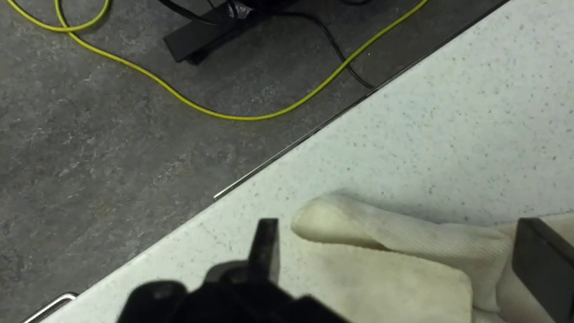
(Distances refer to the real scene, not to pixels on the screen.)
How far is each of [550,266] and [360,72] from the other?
1054 millimetres

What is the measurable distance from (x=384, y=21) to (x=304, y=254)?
3.195ft

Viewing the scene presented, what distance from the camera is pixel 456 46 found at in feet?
0.89

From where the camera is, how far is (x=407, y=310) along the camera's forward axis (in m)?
0.26

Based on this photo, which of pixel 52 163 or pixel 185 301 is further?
pixel 52 163

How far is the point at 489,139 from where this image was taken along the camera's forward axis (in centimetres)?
27.1

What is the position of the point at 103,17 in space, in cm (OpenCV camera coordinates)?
(-47.6, -37.5, 118.1)

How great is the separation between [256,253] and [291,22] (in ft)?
3.59

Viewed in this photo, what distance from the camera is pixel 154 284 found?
0.11m

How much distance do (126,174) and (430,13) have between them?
0.90m

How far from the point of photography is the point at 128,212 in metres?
1.20

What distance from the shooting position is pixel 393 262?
0.25 m

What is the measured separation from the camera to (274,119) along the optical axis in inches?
45.80

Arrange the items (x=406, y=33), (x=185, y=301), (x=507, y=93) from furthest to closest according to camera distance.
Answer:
(x=406, y=33) > (x=507, y=93) > (x=185, y=301)

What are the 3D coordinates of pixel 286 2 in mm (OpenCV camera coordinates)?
(0, -407, 1132)

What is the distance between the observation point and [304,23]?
3.763ft

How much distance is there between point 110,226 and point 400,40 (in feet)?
3.00

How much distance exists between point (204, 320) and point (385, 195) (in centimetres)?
18.9

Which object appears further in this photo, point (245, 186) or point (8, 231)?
point (8, 231)

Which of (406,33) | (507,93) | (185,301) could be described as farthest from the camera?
(406,33)

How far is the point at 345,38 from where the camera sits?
45.02 inches

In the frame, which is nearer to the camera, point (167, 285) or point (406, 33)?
point (167, 285)

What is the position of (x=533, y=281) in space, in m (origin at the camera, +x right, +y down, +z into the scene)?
(0.082, 0.040, 0.140)
